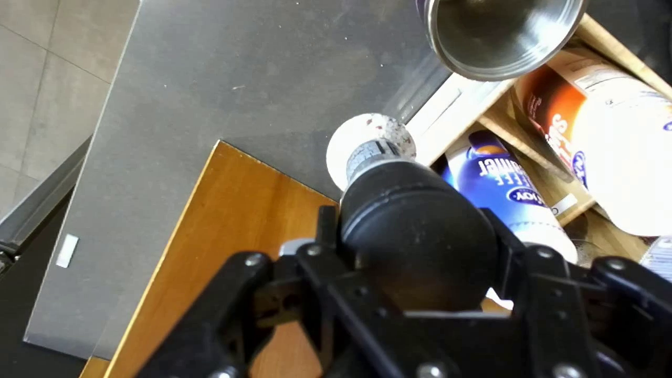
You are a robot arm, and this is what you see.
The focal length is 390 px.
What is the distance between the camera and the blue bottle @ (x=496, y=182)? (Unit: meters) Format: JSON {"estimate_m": 0.316}
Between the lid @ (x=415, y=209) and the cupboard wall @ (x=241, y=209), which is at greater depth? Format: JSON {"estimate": "cupboard wall"}
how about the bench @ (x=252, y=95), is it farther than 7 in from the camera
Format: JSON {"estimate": true}
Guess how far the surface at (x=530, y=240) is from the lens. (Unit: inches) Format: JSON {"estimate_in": 10.6}
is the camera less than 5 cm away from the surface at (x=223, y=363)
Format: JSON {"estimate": false}
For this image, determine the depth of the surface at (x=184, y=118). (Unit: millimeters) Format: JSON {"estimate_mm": 428}
